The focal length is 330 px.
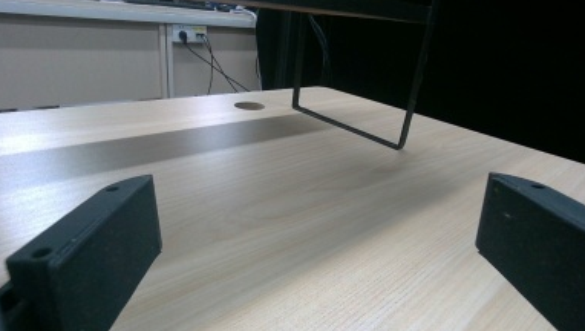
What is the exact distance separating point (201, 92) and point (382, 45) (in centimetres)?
99.6

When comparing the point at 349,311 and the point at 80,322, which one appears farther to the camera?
the point at 349,311

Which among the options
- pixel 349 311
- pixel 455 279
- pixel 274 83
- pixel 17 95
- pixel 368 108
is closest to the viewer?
pixel 349 311

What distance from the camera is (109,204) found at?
0.242 ft

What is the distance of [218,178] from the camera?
31.2 cm

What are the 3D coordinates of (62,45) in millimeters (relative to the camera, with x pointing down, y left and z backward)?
(-493, 945, -1342)

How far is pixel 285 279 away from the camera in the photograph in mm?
201

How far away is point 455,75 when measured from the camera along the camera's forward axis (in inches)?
43.75

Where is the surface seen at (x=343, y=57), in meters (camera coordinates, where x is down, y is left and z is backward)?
(-0.479, -0.227, -1.466)

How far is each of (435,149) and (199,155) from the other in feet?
1.039

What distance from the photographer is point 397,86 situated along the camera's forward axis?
50.64 inches

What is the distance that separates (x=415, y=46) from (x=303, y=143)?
97.7cm

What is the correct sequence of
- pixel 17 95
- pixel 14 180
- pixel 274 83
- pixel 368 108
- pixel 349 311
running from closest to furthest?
1. pixel 349 311
2. pixel 14 180
3. pixel 368 108
4. pixel 17 95
5. pixel 274 83

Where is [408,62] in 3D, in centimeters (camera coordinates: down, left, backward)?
(-38.7, -43.2, -123.6)

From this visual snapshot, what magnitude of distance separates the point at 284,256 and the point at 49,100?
158.7 cm

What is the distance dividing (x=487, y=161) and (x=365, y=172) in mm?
194

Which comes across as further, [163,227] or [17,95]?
[17,95]

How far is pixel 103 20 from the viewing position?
55.07 inches

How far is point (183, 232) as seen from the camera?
232mm

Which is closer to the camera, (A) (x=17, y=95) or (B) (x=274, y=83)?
(A) (x=17, y=95)

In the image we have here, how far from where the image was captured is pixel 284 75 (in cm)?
164.1

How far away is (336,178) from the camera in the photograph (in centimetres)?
34.0
